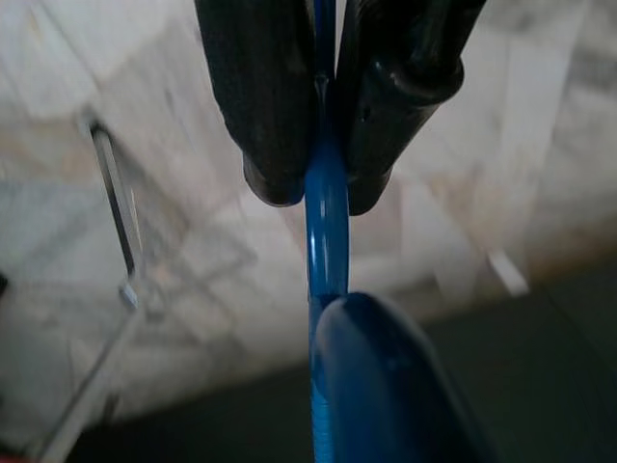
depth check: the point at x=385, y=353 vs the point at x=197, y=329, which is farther the point at x=197, y=329
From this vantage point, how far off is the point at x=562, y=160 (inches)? 33.6 inches
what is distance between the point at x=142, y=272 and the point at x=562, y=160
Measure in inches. 35.0 inches
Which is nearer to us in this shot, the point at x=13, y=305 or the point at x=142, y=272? the point at x=142, y=272
